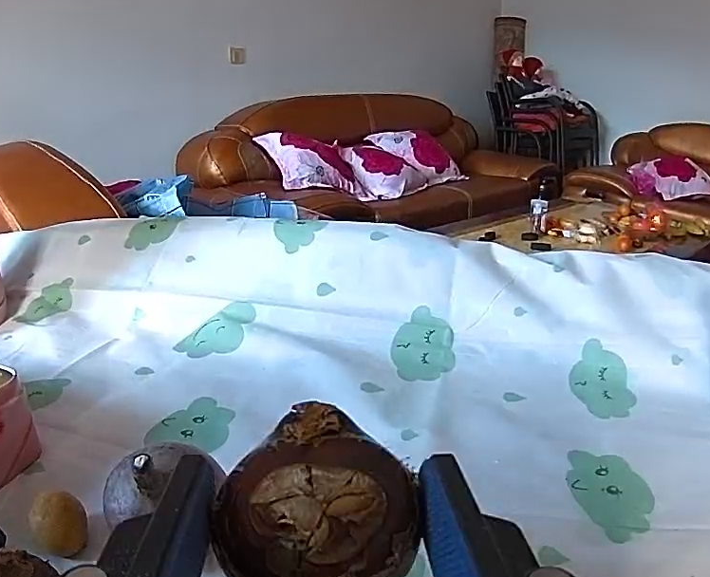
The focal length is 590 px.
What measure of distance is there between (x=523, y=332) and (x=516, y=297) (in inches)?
1.03

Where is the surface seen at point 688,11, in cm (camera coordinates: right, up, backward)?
(238.6, 197.2, -330.2)

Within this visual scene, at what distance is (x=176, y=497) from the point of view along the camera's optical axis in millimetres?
93

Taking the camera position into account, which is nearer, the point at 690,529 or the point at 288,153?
the point at 690,529

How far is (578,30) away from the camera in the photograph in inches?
155.05

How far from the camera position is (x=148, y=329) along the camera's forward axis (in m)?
0.422

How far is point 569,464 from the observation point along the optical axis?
0.884 ft

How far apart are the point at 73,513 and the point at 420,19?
160.66 inches

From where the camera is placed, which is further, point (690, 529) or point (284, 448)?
point (690, 529)

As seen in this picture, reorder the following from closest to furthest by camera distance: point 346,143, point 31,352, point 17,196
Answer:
point 31,352
point 17,196
point 346,143

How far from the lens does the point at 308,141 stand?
8.701ft

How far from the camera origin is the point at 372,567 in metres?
0.100

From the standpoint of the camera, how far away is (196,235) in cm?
47.6

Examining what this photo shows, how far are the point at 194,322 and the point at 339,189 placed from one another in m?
2.107

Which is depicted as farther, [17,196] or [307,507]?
[17,196]

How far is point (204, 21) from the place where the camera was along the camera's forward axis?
268.2 centimetres

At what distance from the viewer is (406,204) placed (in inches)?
103.07

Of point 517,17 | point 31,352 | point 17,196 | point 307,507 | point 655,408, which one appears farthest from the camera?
point 517,17

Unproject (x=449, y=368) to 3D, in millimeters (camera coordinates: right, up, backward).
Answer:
(61, -51, -369)

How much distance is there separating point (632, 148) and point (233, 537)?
13.204ft

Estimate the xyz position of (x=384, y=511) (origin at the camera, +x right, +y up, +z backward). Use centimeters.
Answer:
(0.6, -4.2, -10.4)

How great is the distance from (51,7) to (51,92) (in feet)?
1.325

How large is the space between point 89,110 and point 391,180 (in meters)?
1.455
